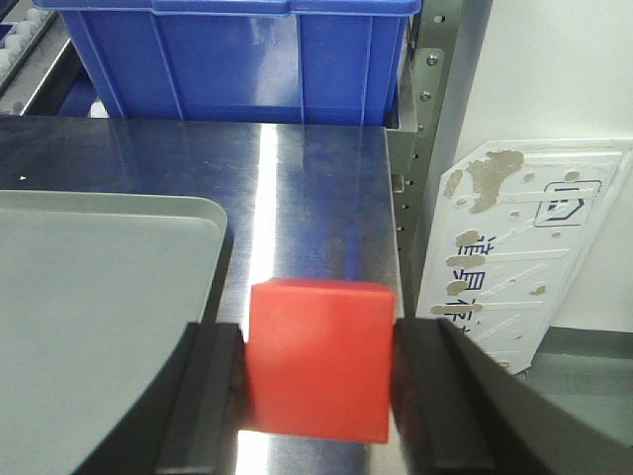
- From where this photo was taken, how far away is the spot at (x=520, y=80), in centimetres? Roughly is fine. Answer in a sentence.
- In this image, the depth of the spot at (x=520, y=80) is roughly 74 centimetres.
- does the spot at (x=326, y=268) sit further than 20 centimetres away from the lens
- yep
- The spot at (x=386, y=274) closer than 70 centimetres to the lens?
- yep
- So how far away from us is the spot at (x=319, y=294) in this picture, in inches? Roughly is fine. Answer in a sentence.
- From the lens, the spot at (x=319, y=294) is about 4 inches away.
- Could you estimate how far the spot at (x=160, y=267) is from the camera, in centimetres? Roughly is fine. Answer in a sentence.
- Measured from the camera, the spot at (x=160, y=267) is 38 centimetres away.
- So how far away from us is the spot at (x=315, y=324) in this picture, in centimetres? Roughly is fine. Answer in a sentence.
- The distance from the camera to the spot at (x=315, y=324) is 11 centimetres.
